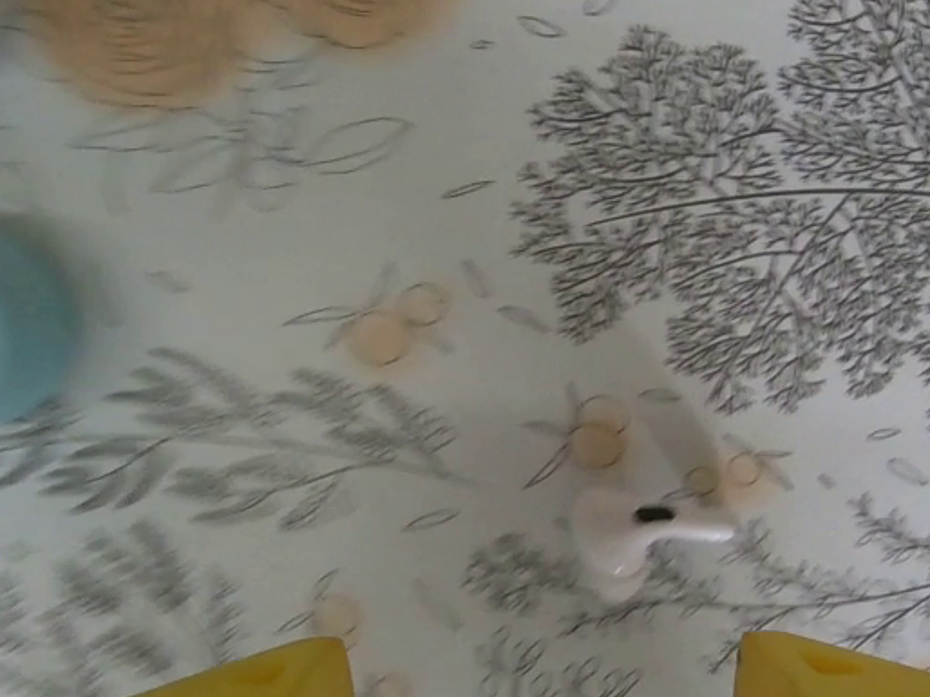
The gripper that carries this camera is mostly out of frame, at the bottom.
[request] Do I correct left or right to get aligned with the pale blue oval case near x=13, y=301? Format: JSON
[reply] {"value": "left"}
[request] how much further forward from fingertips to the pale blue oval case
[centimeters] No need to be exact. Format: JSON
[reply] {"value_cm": 5}
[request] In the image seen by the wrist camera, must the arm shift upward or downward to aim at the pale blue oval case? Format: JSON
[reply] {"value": "up"}
